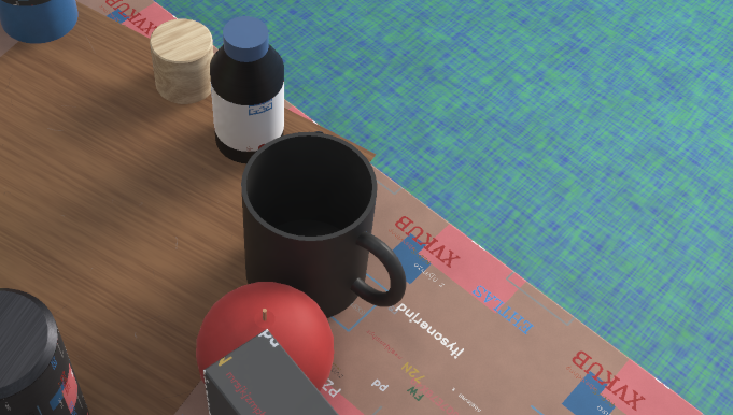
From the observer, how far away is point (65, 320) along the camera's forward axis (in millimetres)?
668

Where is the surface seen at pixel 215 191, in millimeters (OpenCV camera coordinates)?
(-109, -11, 737)

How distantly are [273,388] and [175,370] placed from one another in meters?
0.201

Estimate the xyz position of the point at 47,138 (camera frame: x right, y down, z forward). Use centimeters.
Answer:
(-23.5, -5.1, 75.4)

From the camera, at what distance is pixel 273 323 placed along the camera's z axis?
590mm

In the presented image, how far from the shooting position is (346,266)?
639 millimetres

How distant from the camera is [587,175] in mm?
1777

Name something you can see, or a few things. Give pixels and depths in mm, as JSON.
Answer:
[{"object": "mug", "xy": [315, 204], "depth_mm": 708}, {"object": "can", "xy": [10, 383], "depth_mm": 510}, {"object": "cylinder", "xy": [182, 60], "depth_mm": 745}, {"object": "bottle", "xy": [247, 89], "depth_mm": 690}]

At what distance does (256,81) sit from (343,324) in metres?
0.174

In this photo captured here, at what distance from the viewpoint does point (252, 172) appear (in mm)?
637

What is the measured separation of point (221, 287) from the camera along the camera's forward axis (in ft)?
2.266

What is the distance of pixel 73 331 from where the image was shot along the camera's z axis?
2.179 ft

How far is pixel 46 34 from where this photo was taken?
80.3cm
